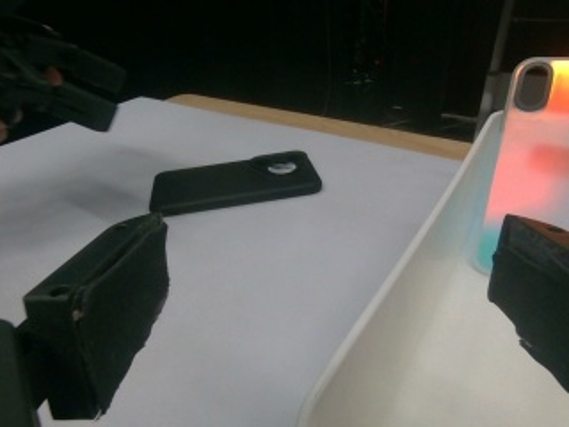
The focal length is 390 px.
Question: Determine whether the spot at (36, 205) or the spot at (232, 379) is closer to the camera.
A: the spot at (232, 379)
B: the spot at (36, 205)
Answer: A

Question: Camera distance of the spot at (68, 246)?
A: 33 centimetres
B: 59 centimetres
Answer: A

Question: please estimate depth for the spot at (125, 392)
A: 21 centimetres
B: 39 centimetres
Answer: A

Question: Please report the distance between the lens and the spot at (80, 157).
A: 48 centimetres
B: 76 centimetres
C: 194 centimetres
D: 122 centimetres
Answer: A

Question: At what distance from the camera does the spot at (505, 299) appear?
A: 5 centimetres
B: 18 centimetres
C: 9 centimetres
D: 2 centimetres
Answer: C

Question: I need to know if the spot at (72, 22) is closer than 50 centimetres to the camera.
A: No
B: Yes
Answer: A

